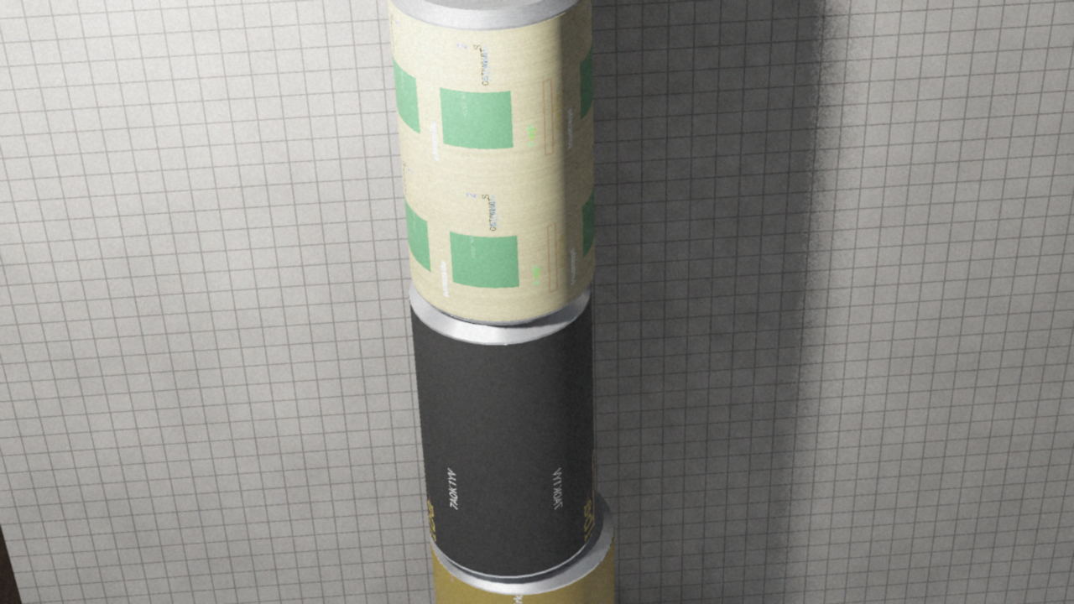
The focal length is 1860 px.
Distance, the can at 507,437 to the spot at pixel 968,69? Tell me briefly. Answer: Roughly 22.9 cm.
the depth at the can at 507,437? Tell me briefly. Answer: I'd estimate 67.1 cm.
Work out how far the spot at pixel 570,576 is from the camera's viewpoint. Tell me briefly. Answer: 72.3 cm, roughly.
